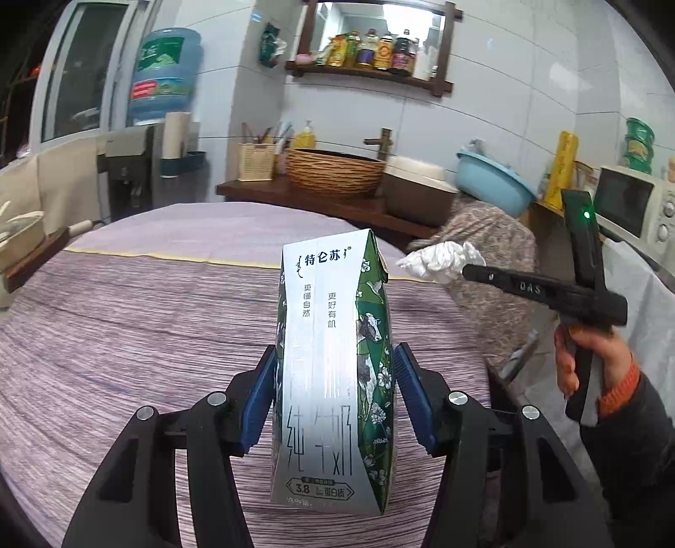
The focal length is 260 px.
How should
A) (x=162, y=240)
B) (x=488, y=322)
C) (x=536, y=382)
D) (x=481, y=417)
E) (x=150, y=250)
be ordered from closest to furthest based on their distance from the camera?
(x=481, y=417) → (x=150, y=250) → (x=162, y=240) → (x=536, y=382) → (x=488, y=322)

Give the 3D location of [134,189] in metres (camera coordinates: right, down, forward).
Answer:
(-0.748, -0.344, 0.687)

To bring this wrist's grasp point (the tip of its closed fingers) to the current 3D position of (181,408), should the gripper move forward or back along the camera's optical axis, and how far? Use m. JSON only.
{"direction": "forward", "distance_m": 0.040}

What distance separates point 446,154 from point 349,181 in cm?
56.4

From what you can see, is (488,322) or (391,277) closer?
(391,277)

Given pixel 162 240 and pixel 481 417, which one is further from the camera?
pixel 162 240

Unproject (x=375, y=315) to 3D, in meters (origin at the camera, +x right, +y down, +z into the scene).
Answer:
(0.014, 0.013, 0.100)

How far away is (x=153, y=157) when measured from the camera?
0.64 m

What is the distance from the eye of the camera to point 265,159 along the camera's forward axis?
921mm

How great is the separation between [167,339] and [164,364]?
0.04 metres

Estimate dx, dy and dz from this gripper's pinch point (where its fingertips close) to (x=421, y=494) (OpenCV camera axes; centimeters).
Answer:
(6.5, 13.0, 1.3)

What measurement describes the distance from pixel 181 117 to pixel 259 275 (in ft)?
2.30

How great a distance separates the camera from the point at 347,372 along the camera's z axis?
0.09 metres

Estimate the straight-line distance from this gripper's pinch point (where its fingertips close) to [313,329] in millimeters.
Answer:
36

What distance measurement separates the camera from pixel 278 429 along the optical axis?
0.276 feet

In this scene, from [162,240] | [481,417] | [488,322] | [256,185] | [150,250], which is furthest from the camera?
[256,185]

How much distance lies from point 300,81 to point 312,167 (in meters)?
0.65

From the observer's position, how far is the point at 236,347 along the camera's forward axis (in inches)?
9.69

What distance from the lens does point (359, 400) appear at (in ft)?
0.26

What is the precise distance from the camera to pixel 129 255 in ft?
1.11

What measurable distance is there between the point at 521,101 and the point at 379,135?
750mm

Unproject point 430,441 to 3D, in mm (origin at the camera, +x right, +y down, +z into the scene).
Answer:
(27, 47, 62)

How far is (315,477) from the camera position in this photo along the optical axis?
0.07 m

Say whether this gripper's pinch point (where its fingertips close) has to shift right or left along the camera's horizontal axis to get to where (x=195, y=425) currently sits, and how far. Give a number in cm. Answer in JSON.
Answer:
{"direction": "left", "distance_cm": 4.1}

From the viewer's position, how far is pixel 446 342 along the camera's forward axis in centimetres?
31.2

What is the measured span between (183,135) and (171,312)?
0.72 m

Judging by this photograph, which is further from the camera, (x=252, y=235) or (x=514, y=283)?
(x=252, y=235)
